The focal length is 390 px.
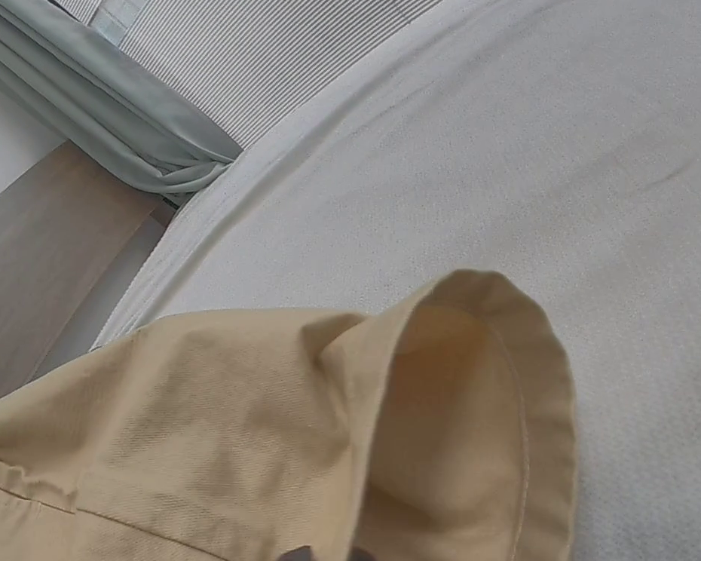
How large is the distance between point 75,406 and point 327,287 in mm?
167

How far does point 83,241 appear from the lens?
100.9cm

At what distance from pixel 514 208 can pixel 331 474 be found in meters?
0.137

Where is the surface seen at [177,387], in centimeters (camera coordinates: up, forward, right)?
(-3.4, 11.6, -5.6)

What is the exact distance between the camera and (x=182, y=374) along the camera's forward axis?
11.8cm

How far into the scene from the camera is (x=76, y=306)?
90.9 centimetres

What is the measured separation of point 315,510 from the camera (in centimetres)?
9.5

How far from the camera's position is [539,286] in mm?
134

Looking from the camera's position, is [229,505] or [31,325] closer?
[229,505]

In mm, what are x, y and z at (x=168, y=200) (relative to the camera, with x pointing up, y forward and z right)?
(301, 1318, -643)

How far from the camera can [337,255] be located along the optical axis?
25.6 cm

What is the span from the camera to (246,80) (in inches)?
45.33

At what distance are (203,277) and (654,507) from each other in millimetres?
475

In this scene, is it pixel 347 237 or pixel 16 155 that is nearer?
pixel 347 237

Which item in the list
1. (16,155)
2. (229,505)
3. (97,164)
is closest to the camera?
(229,505)

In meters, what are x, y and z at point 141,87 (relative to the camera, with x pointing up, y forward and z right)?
(0.606, 1.056, -0.620)

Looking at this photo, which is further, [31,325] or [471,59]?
[31,325]

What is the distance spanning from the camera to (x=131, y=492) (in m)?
0.095

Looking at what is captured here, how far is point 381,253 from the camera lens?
0.722 ft

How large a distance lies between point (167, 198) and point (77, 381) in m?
1.279

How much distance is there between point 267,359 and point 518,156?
0.542ft

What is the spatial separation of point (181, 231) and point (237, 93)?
532mm

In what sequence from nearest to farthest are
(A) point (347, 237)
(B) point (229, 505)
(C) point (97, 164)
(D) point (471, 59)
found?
1. (B) point (229, 505)
2. (A) point (347, 237)
3. (D) point (471, 59)
4. (C) point (97, 164)
